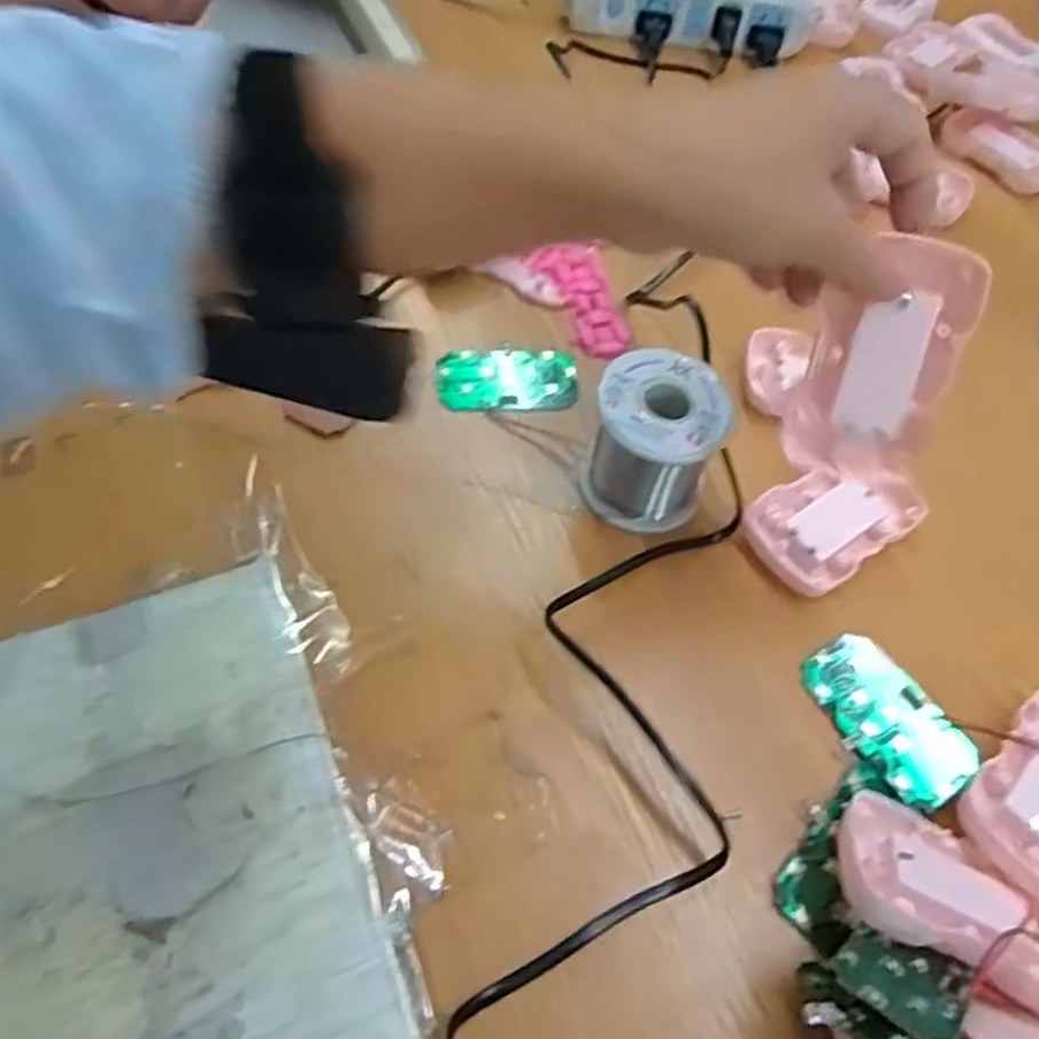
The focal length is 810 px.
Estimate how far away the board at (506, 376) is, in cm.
43.4
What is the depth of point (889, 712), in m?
0.338
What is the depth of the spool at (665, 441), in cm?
38.3
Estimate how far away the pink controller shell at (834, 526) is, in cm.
39.9
